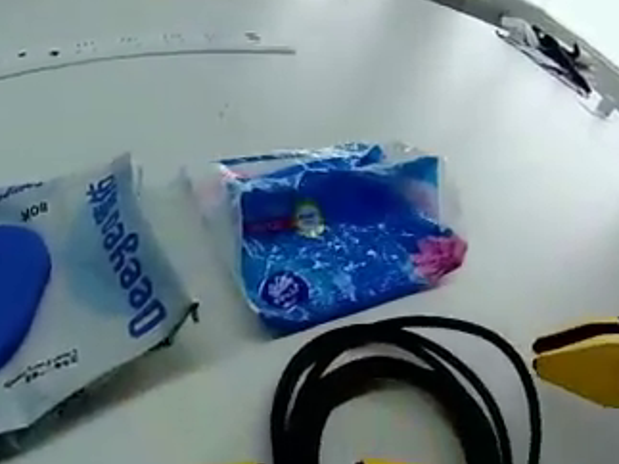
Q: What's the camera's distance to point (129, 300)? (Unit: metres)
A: 0.133
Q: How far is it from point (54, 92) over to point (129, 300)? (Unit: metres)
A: 0.208
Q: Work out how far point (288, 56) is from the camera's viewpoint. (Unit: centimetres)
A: 37.2
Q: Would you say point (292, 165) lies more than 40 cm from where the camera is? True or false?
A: false
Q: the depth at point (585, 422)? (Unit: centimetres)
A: 17.1
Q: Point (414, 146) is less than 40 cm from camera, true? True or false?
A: true
